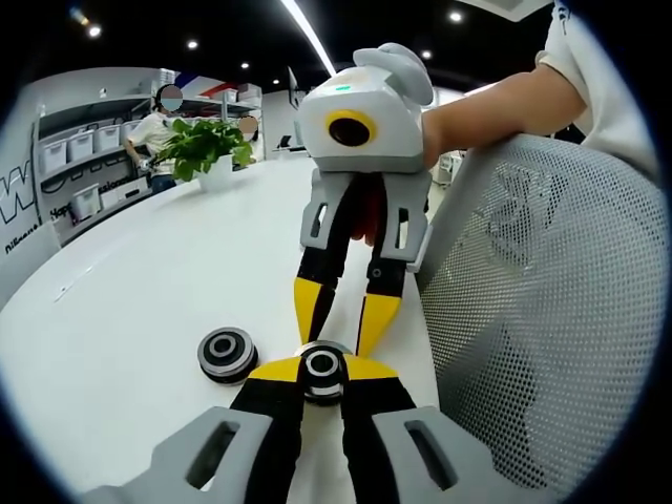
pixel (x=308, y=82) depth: 432 cm
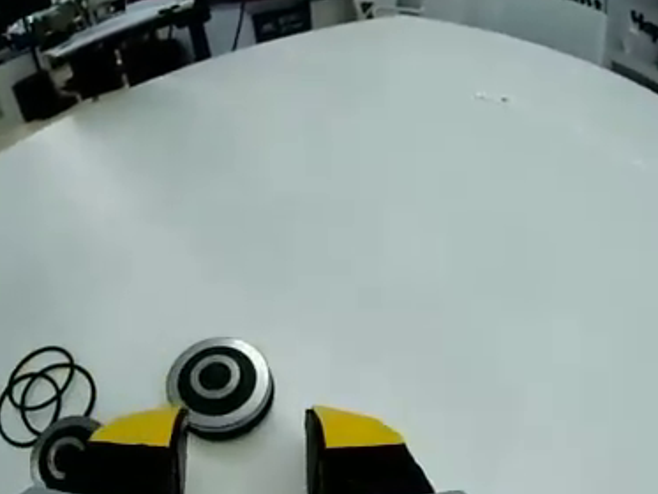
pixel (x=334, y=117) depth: 36 cm
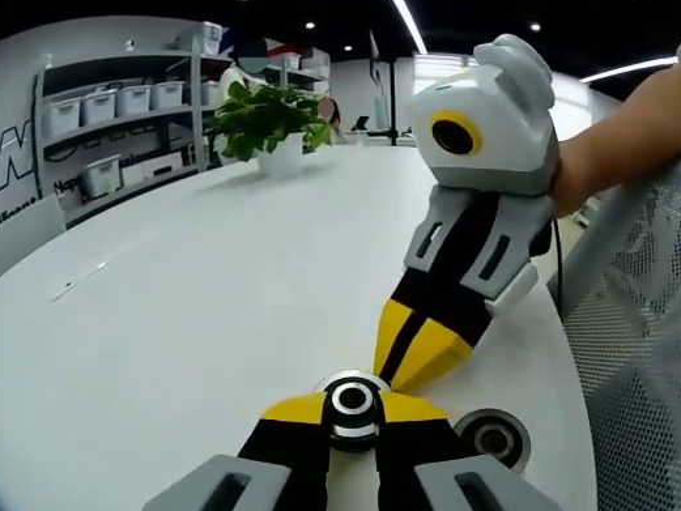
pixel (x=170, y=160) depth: 203 cm
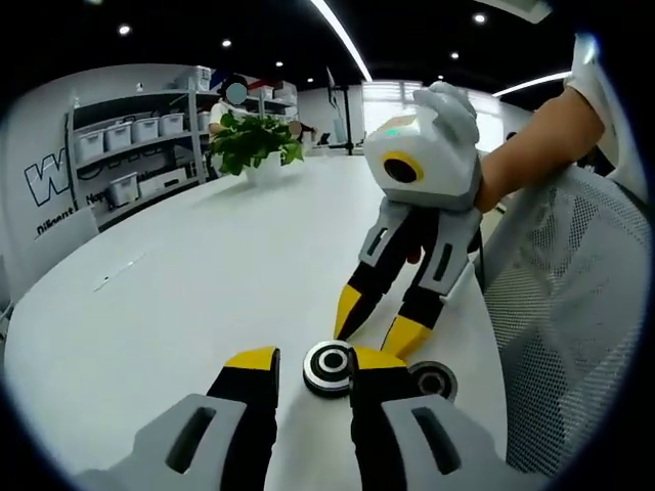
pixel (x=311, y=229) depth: 38 cm
